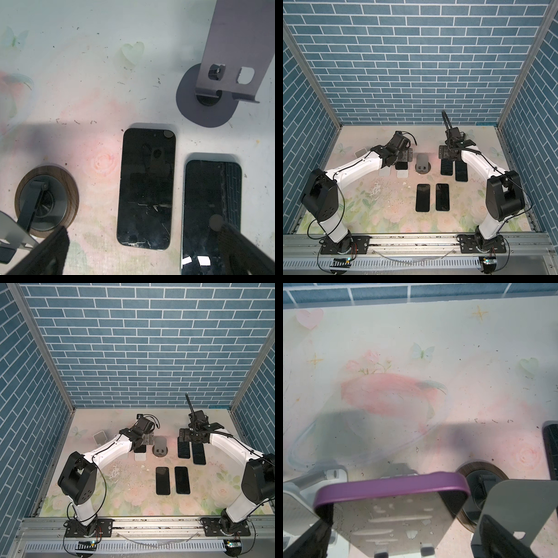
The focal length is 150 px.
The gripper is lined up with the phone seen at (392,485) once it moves 5 millimetres left and 40 millimetres up.
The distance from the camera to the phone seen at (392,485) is 64 millimetres.
